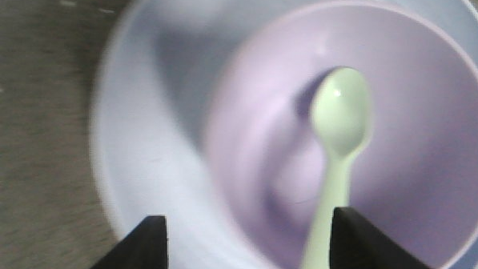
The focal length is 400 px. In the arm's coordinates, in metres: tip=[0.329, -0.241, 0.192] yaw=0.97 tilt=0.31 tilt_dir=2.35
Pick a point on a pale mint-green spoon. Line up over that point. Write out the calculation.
Pale mint-green spoon: at (340, 114)
Where the gripper would land: (236, 189)
Error right in the picture ≈ 0.056 m
Error up in the picture ≈ 0.036 m
Picture right, in the arm's axes = (cos(yaw), sin(yaw)) = (cos(0.97), sin(0.97)) = (0.565, 0.825)
Picture up, in the arm's axes = (-sin(yaw), cos(yaw)) = (-0.825, 0.565)
Move = error right * picture right + error up * picture up = 0.056 * (0.565, 0.825) + 0.036 * (-0.825, 0.565) = (0.002, 0.067) m
Target = tip + move = (0.329, -0.241) + (0.002, 0.067) = (0.331, -0.174) m
Distance to move = sqrt(0.002^2 + 0.067^2) = 0.067 m
Lined up to begin with (within 0.02 m)? 0.067 >= 0.02, so no
